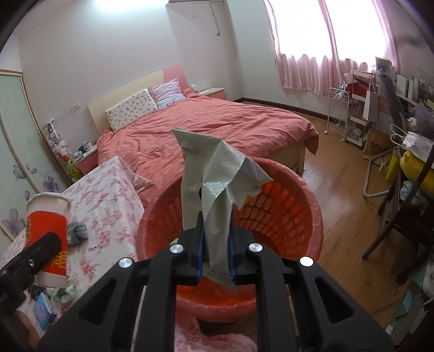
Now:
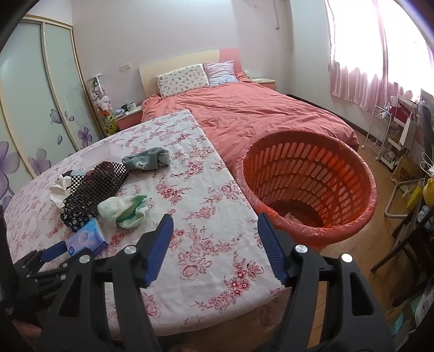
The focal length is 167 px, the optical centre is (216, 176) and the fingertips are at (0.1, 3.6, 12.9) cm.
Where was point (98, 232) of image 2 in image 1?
[46, 307]
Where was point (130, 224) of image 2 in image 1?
[65, 300]
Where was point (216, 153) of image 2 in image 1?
[124, 216]
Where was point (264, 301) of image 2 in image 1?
out of view
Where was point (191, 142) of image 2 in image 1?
[106, 205]
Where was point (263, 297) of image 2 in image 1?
out of view
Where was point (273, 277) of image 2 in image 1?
out of view
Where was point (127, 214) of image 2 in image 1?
[62, 291]
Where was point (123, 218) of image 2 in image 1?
[62, 294]
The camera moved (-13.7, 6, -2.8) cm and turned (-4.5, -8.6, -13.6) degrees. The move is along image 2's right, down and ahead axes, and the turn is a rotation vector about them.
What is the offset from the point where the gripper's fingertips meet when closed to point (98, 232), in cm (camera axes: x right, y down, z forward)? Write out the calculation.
Match in image 1: (46, 307)
Lens distortion: too large to triangulate
Depth ≈ 17.8 cm
Right of the camera ≈ -16.1 cm
Down from the camera ≈ 7.7 cm
Offset = (right, down, depth) - fingertips = (-16.1, 7.7, 17.8) - (0.1, 3.6, 12.9) = (-16.2, 4.1, 4.9) cm
Between the fingers? no
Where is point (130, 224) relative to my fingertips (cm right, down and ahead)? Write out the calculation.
Match in image 1: (65, 300)
Lens distortion: too large to triangulate
Depth ≈ 19.4 cm
Right of the camera ≈ -11.3 cm
Down from the camera ≈ 6.3 cm
Offset = (right, down, depth) - fingertips = (-11.3, 6.3, 19.4) - (0.1, 3.6, 12.9) = (-11.4, 2.7, 6.5) cm
Between the fingers? no
